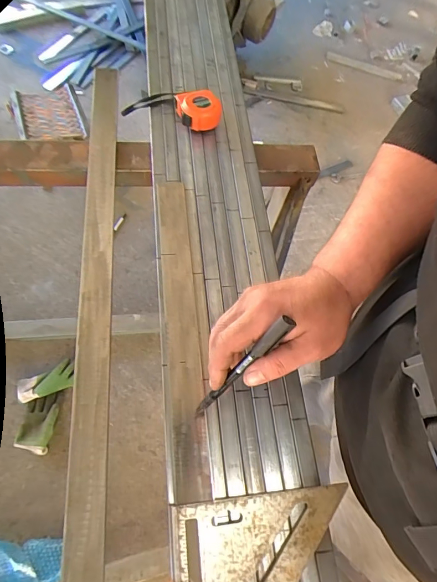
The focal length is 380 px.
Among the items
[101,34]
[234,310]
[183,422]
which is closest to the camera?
[234,310]

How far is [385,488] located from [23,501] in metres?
1.12

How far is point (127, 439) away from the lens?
3.806 feet

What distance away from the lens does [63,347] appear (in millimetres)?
1264

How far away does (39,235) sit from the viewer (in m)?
1.40

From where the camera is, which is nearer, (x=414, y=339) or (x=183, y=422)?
(x=414, y=339)

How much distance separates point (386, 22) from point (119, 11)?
5.083 feet

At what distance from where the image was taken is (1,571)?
0.94m

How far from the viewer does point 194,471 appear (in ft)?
1.26

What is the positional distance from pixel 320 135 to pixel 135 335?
1280 millimetres

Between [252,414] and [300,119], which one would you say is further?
[300,119]

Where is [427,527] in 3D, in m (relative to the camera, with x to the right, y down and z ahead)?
(0.149, 0.168, 0.267)

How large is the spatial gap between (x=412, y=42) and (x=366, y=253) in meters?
2.41

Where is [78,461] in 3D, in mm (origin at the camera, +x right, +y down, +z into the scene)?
(-147, 179, 397)

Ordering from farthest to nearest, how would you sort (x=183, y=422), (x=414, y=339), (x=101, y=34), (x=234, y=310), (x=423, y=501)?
(x=101, y=34), (x=183, y=422), (x=234, y=310), (x=414, y=339), (x=423, y=501)

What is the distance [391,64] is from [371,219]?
219.3 centimetres

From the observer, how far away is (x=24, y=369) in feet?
4.03

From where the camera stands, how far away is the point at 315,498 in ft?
1.26

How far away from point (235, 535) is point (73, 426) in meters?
0.20

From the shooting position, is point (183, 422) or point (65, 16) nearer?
point (183, 422)

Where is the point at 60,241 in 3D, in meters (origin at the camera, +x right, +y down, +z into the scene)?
(-0.589, -0.184, 1.406)

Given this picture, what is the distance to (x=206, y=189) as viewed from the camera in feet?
1.79

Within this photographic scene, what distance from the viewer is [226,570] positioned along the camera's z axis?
34.9 cm
